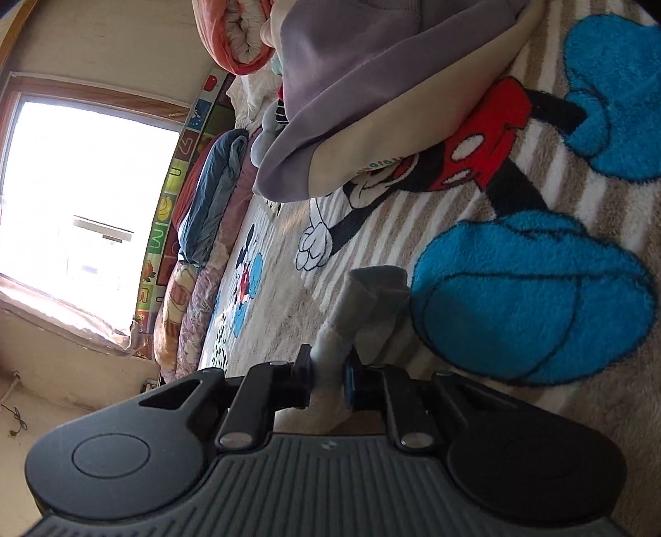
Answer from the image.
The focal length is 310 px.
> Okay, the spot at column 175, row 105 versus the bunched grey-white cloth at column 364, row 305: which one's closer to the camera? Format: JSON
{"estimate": "bunched grey-white cloth at column 364, row 305"}
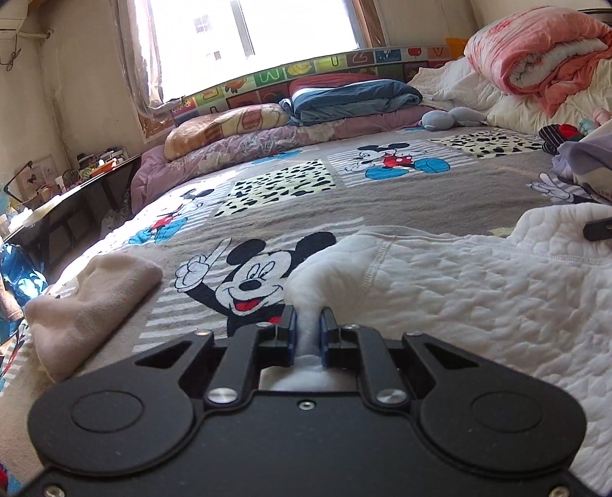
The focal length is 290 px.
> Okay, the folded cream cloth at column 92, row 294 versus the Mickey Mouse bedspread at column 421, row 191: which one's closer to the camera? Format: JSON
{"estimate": "folded cream cloth"}
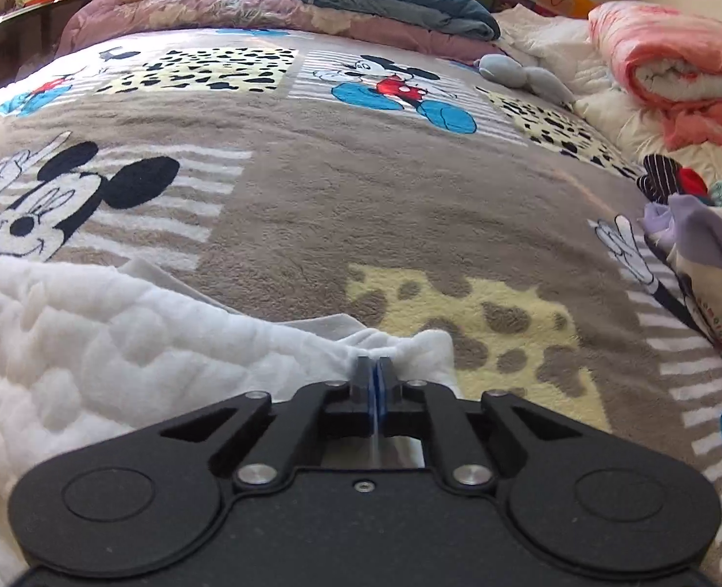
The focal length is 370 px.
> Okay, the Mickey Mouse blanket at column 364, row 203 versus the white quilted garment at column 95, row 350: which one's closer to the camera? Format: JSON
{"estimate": "white quilted garment"}
